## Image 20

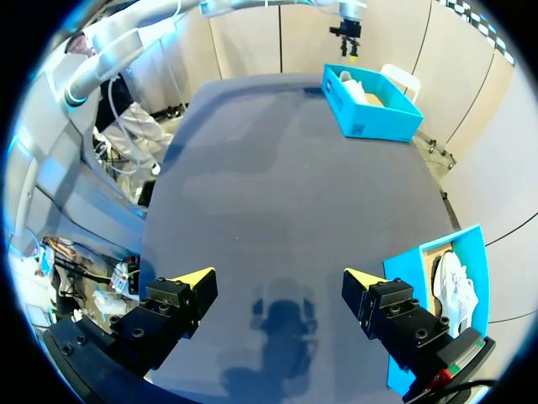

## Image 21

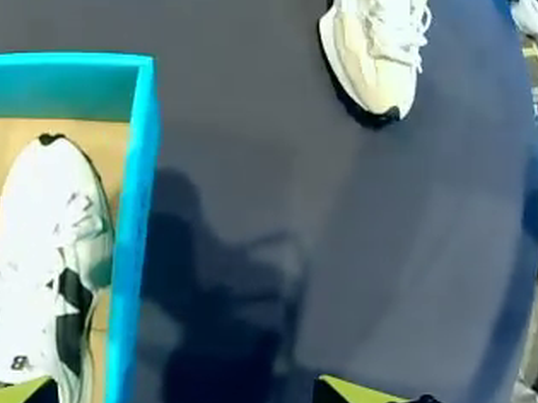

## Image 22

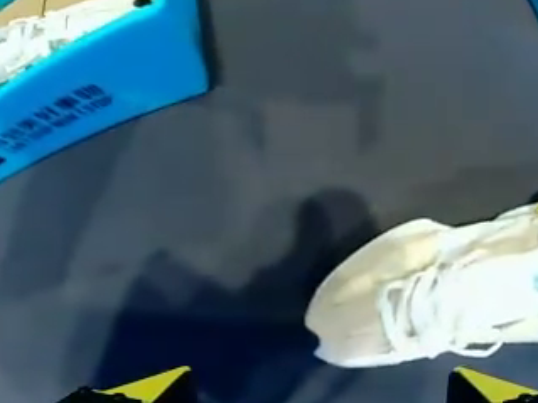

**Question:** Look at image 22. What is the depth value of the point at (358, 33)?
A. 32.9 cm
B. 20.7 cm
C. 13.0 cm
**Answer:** A. 32.9 cm

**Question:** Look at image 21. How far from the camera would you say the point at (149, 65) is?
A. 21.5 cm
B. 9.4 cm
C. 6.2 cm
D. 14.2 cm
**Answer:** A. 21.5 cm

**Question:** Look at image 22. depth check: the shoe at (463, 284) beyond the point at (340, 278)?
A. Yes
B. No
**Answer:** B. No

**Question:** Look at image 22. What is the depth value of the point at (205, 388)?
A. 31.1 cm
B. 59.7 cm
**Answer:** A. 31.1 cm

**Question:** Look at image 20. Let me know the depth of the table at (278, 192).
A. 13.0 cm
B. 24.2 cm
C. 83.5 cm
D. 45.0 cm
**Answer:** D. 45.0 cm

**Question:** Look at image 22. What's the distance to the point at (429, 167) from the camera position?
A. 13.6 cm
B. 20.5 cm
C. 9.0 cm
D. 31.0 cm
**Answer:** D. 31.0 cm

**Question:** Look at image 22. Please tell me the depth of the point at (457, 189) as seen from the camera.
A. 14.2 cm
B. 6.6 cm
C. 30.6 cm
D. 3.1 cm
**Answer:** C. 30.6 cm

